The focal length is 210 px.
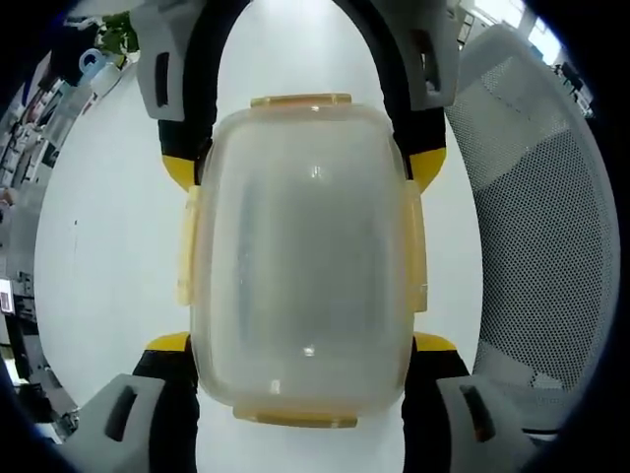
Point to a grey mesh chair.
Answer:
[541,245]

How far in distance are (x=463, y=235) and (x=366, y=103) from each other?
0.550 feet

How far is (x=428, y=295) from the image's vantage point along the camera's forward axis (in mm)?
149

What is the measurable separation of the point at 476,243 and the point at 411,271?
13.2 centimetres

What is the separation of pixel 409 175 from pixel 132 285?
0.894 feet

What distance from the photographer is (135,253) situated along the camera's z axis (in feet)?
0.56

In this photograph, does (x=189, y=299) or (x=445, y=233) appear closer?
(x=189, y=299)

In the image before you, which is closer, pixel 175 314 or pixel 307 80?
pixel 175 314

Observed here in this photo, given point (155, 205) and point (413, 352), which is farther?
point (155, 205)

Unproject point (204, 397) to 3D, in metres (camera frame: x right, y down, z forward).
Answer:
(-0.103, 0.156, 0.140)

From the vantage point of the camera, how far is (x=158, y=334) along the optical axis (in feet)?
0.51

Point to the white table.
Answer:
[108, 217]

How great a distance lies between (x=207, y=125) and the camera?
8.5 cm

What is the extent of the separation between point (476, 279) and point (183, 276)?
0.23m

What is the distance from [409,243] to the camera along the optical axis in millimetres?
90

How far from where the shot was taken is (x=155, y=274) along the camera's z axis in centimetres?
16.6

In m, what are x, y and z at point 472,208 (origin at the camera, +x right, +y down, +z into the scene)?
(0.164, -0.030, 0.160)

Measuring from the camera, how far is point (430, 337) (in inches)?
3.35

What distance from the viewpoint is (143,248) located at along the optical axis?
17.2 cm

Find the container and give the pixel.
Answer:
(303,258)
